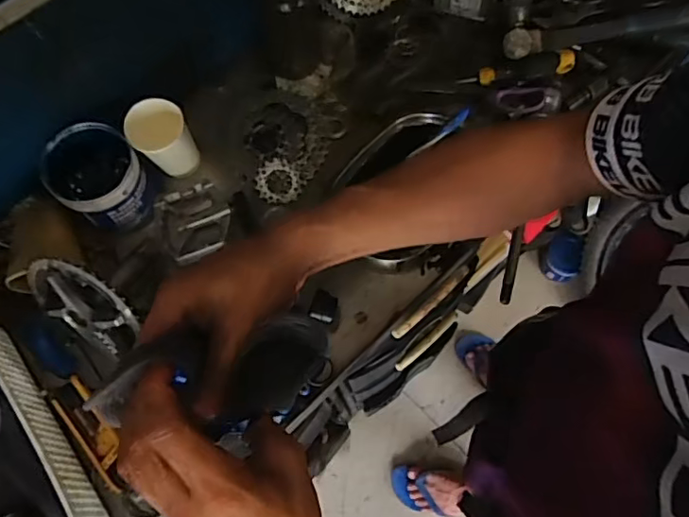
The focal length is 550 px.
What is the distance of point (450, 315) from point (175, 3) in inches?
25.03

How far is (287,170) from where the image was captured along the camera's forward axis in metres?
0.70

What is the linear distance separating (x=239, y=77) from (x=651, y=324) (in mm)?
639

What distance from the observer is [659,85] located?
34.4 centimetres

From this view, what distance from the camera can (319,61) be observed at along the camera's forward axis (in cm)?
79.5

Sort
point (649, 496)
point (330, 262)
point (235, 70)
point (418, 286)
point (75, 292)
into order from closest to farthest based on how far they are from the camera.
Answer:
1. point (649, 496)
2. point (330, 262)
3. point (75, 292)
4. point (418, 286)
5. point (235, 70)

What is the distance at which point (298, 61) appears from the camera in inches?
30.96

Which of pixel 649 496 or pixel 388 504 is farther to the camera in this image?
pixel 388 504

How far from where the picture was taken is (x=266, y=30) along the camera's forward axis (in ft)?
2.46

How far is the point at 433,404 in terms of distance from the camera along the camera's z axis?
141.8 cm

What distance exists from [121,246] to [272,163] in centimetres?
21.9

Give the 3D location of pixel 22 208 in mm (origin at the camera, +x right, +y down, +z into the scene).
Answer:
(-365, -57, 626)

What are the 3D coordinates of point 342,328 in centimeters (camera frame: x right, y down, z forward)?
(-0.1, 8.0, 63.0)

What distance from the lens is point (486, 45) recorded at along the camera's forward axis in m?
0.75

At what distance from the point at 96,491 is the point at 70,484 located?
0.04 meters

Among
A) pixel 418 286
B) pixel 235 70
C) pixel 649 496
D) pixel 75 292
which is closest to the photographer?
pixel 649 496

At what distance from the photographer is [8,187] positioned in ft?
2.15

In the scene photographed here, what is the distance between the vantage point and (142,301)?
0.67m

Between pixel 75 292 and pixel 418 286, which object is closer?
pixel 75 292

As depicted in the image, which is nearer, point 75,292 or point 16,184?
point 75,292

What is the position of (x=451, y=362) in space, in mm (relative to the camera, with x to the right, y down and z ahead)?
(281, 272, 1431)

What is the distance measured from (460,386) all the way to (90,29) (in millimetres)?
1158
